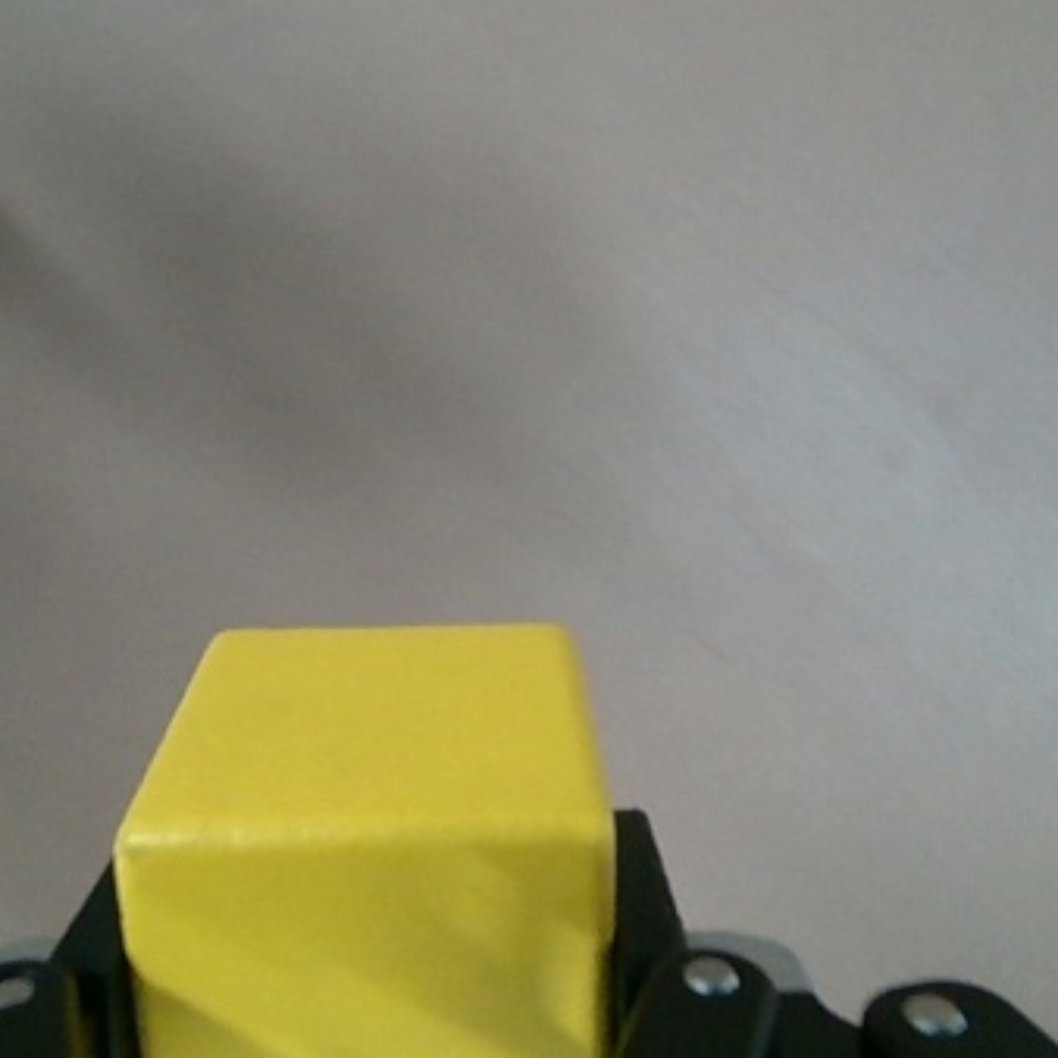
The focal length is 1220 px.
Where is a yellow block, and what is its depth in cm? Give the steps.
Location: (370, 862)
Edges: (120, 899), (611, 899)
Size in the image = 611 - 120 = 491 px
True size ≈ 5.0 cm
Depth = focal length × true size / size in the image = 1220 × 5.0 / 491 = 12.4 cm
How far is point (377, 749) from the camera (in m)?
0.138
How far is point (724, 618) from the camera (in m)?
0.387
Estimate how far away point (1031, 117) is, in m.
0.362
